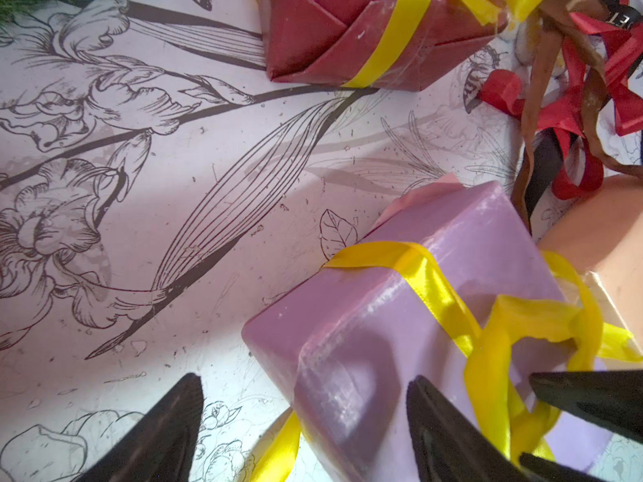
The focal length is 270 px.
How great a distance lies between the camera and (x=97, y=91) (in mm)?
149

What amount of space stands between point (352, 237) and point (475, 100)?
0.587 ft

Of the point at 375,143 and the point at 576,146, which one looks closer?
the point at 375,143

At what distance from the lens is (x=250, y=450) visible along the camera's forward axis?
154 mm

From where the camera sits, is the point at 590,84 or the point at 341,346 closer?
the point at 341,346

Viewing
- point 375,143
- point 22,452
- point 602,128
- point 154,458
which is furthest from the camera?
point 602,128

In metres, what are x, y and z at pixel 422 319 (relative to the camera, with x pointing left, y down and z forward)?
(-0.040, 0.029, 0.112)

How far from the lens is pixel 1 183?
128 mm

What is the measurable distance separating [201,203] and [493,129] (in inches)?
10.32

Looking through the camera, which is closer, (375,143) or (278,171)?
(278,171)

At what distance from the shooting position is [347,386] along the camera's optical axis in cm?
9.7

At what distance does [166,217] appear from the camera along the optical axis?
0.154 m

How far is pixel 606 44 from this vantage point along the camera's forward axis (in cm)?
28.9

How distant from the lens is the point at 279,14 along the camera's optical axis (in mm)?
142

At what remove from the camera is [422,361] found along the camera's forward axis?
0.109 meters

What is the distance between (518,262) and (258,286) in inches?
5.42

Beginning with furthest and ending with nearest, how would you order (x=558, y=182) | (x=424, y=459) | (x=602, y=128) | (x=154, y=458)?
(x=602, y=128) > (x=558, y=182) > (x=424, y=459) > (x=154, y=458)

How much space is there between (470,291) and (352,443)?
2.96 inches

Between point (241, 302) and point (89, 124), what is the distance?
12.8 centimetres

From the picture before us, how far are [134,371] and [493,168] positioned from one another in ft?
0.995

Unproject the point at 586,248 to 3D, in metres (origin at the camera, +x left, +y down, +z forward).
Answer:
(-0.194, 0.005, 0.212)

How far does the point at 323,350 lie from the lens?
0.096 metres

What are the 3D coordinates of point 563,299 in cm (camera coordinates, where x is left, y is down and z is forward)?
(-11.8, 2.7, 14.2)
